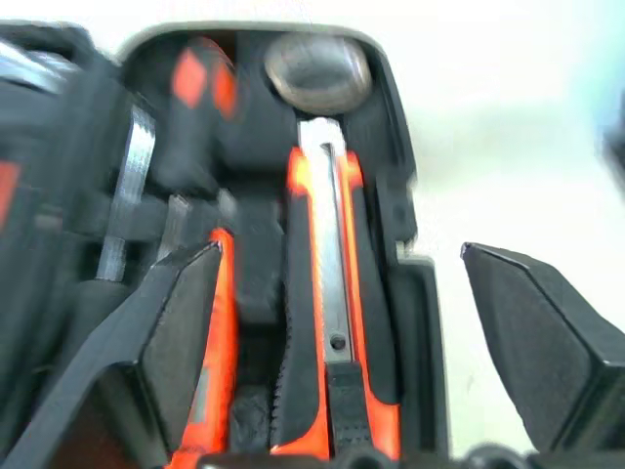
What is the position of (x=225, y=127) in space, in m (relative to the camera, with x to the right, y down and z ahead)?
(-0.040, -0.050, 0.176)

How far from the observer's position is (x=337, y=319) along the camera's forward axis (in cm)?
13.3

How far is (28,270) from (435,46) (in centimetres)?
23.4

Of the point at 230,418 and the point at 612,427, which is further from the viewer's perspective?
the point at 230,418

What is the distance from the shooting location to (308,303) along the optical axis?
5.09 inches

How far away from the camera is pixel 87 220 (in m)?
0.148

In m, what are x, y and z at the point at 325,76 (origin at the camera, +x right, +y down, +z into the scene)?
(0.006, -0.080, 0.192)

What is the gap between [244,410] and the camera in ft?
0.402

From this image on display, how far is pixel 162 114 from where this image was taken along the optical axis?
0.183m

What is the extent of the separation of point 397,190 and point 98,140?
12.9 cm

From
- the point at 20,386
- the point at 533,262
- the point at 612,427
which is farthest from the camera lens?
the point at 20,386

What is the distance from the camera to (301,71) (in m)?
0.193

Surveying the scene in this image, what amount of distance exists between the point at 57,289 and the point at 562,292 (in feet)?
0.491

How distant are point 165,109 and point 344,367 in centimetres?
14.6

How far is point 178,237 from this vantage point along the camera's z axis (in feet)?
0.490

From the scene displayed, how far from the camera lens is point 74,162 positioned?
0.498 feet

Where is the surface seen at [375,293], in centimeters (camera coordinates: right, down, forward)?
(2.3, 2.1, 13.9)

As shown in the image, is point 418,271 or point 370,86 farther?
point 370,86

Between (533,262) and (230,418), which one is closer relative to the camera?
(533,262)

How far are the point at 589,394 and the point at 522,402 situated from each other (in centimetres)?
1.7

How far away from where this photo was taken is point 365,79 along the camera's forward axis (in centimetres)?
19.2

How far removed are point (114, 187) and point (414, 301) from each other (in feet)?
0.434

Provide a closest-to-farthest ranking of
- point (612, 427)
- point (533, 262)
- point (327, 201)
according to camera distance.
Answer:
point (612, 427)
point (533, 262)
point (327, 201)
